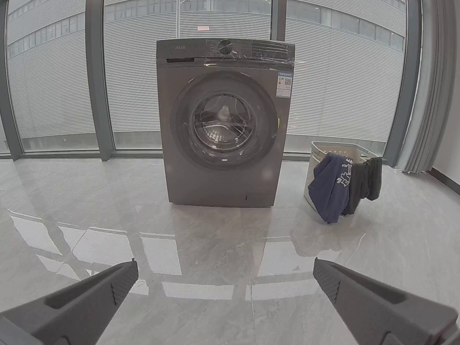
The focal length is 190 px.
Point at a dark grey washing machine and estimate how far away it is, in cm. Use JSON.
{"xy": [223, 92], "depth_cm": 76.6}
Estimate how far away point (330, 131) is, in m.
1.648
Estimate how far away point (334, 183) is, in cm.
82.9
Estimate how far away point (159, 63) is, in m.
0.711
